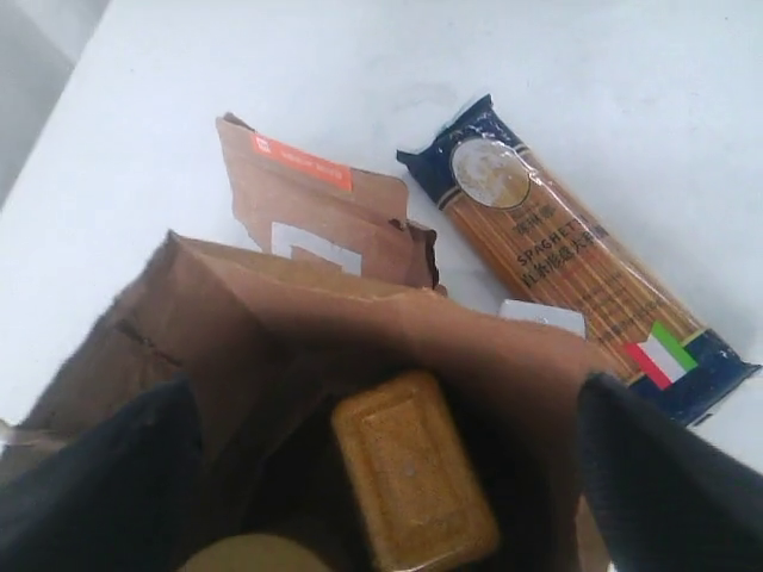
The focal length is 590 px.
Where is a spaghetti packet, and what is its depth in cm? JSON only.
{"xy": [572, 255], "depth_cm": 42.0}
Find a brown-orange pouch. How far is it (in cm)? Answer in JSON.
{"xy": [323, 219], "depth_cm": 34.6}
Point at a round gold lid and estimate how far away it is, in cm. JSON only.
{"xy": [252, 554], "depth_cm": 24.2}
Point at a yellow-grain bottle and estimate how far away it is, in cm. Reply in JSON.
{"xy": [411, 471], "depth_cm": 25.1}
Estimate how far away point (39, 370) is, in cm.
48.2
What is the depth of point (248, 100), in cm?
57.4
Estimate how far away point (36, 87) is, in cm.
63.6
